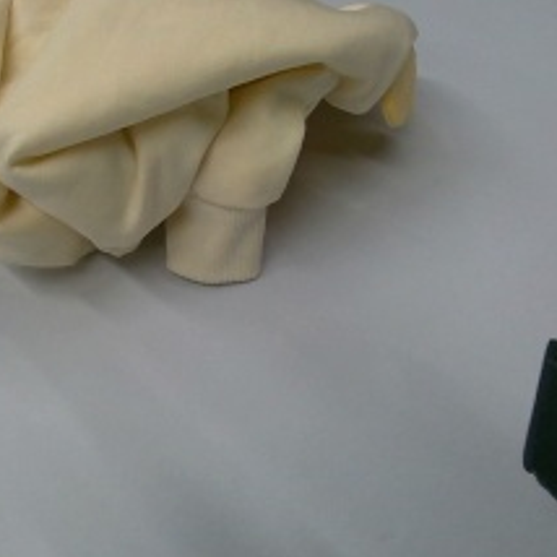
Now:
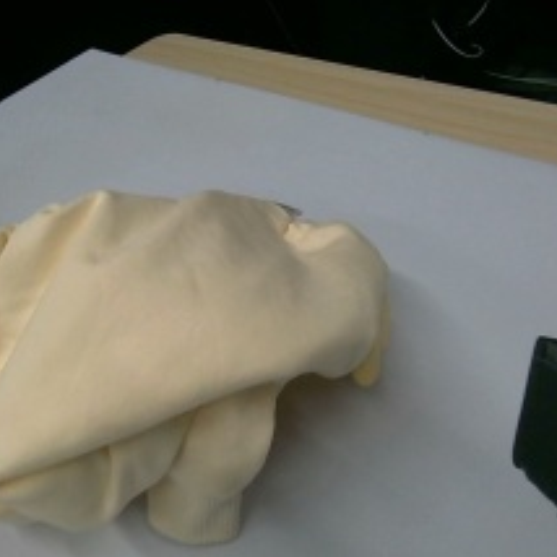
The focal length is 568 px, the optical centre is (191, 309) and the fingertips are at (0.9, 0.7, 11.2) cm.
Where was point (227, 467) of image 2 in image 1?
[256, 169]
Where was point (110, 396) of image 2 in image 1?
[144, 63]
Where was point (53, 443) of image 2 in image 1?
[82, 110]
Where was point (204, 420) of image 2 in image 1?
[234, 124]
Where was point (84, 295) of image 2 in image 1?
out of view
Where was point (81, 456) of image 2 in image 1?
[110, 137]
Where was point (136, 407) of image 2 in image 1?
[170, 75]
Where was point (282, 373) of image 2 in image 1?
[317, 57]
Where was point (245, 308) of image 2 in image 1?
[279, 2]
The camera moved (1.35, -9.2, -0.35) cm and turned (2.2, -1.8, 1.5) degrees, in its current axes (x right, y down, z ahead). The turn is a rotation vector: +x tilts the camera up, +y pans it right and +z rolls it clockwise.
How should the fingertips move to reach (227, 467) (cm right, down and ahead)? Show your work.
In image 1: (256, 169)
Lens distortion: small
Without the rotation = (256, 169) rotated by (-2.2, 1.8, -1.5) degrees = (270, 190)
Parallax in y = 190 - 467 = -277 px
Pixels from centre = 190 - 309 = -119 px
Depth = (focal length · move down - pixels from centre · move ahead) / parallax = (568 · (-9.2) - (-119) · (-0.35)) / (-277) = (-5225.6 - 41.65) / (-277) = -5267.25 / (-277) = 19.0 cm
Right of the camera = (x - centre x) · depth / focal length = (227 - 191) · 19.0 / 568 = 1.2 cm
Down from the camera = (y - centre y) · depth / focal length = (467 - 309) · 19.0 / 568 = 5.3 cm
From the fingertips = (right, down, depth) - fingertips = (1.2, 5.3, 19.0) - (0.9, 0.7, 11.2) = (0.3, 4.6, 7.8) cm
Would closing now pinch that exact spot? no
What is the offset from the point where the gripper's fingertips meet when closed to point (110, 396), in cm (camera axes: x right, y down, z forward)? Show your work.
In image 1: (144, 63)
Lens distortion: small
Without the rotation = (144, 63) rotated by (-2.2, 1.8, -1.5) degrees = (156, 90)
Parallax in y = 90 - 396 = -306 px
Pixels from centre = 90 - 309 = -219 px
Depth = (focal length · move down - pixels from centre · move ahead) / parallax = (568 · (-9.2) - (-219) · (-0.35)) / (-306) = (-5225.6 - 76.65) / (-306) = -5302.25 / (-306) = 17.3 cm
Right of the camera = (x - centre x) · depth / focal length = (110 - 191) · 17.3 / 568 = -2.5 cm
Down from the camera = (y - centre y) · depth / focal length = (396 - 309) · 17.3 / 568 = 2.6 cm
From the fingertips = (right, down, depth) - fingertips = (-2.5, 2.6, 17.3) - (0.9, 0.7, 11.2) = (-3.4, 1.9, 6.1) cm
Would closing now pinch that exact spot? no
